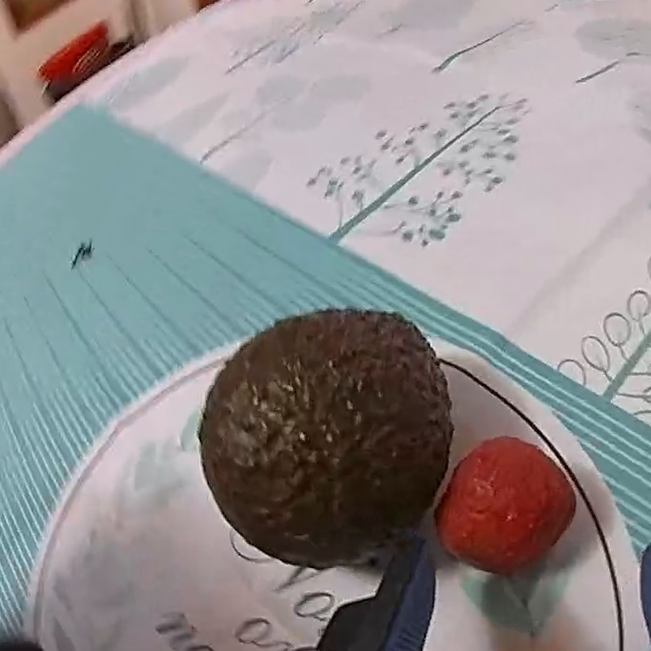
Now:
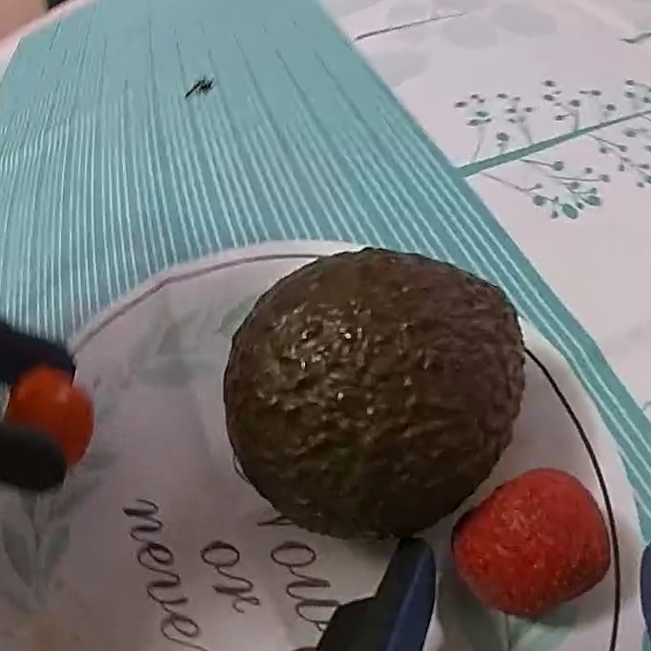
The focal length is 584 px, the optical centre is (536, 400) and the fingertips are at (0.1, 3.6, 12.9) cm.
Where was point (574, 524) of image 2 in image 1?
[529, 472]
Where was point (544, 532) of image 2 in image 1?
[505, 486]
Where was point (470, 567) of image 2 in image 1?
[457, 542]
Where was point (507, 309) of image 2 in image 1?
[408, 326]
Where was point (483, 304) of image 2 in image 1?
[387, 327]
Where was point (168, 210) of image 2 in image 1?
[97, 368]
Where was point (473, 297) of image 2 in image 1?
[376, 325]
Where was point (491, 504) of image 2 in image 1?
[455, 481]
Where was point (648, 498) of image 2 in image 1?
[590, 437]
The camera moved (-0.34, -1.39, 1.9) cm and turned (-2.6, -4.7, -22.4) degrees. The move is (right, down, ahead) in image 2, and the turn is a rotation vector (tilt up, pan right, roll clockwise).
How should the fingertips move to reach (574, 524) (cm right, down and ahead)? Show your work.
Same point in image 1: (529, 472)
Lens distortion: small
Corrected for the turn = (529, 472) rotated by (2.6, 4.7, 22.4) degrees = (554, 447)
Parallax in y = 447 - 524 = -77 px
Pixels from centre = 447 - 400 = 47 px
Depth = (focal length * move down - pixels from centre * move ahead) / parallax = (584 * (-1.39) - 47 * 1.9) / (-77) = (-811.76 - 89.3) / (-77) = -901.06 / (-77) = 11.7 cm
Right of the camera = (x - centre x) * depth / focal length = (574 - 536) * 11.7 / 584 = 0.8 cm
Down from the camera = (y - centre y) * depth / focal length = (524 - 400) * 11.7 / 584 = 2.5 cm
From the fingertips = (right, down, depth) - fingertips = (0.8, 2.5, 11.7) - (0.1, 3.6, 12.9) = (0.7, -1.1, -1.2) cm
Between the fingers? maybe
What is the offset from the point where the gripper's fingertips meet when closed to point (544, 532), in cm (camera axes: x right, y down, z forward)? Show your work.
Same point in image 1: (505, 486)
Lens distortion: small
Corrected for the turn = (505, 486) rotated by (2.6, 4.7, 22.4) degrees = (527, 451)
Parallax in y = 451 - 532 = -81 px
Pixels from centre = 451 - 400 = 51 px
Depth = (focal length * move down - pixels from centre * move ahead) / parallax = (584 * (-1.39) - 51 * 1.9) / (-81) = (-811.76 - 96.9) / (-81) = -908.66 / (-81) = 11.2 cm
Right of the camera = (x - centre x) * depth / focal length = (544 - 536) * 11.2 / 584 = 0.2 cm
Down from the camera = (y - centre y) * depth / focal length = (532 - 400) * 11.2 / 584 = 2.5 cm
From the fingertips = (right, down, depth) - fingertips = (0.2, 2.5, 11.2) - (0.1, 3.6, 12.9) = (0.1, -1.1, -1.7) cm
Between the fingers? maybe
